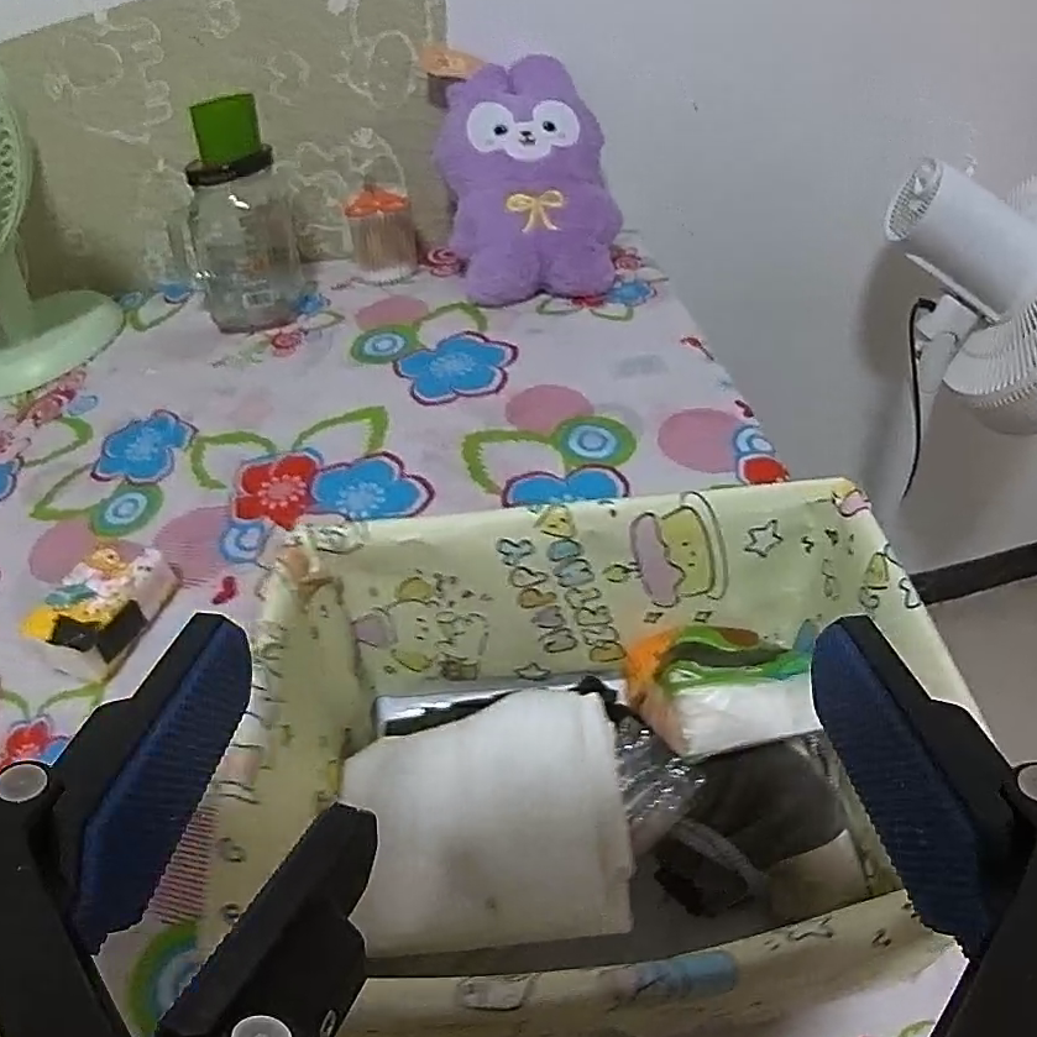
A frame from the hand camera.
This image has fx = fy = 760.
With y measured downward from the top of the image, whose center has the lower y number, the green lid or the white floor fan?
The green lid
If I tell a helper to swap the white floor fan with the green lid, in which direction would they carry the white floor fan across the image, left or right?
Left
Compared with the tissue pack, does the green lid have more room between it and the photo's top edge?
No
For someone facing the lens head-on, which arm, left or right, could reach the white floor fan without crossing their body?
Left
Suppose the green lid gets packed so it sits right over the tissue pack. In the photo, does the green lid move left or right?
Right
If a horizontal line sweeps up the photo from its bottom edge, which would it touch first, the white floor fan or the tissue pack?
The tissue pack
